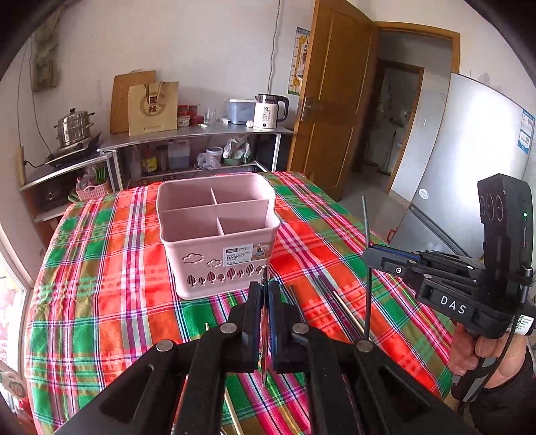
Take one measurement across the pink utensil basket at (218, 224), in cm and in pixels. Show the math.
Real size ≈ 16.8 cm
Edges: (213, 176), (228, 291)
Size in pixels = √((228 − 213)² + (291 − 176)²) = 116 px
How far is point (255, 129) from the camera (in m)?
1.154
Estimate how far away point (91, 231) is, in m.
0.339
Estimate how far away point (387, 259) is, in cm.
15.1
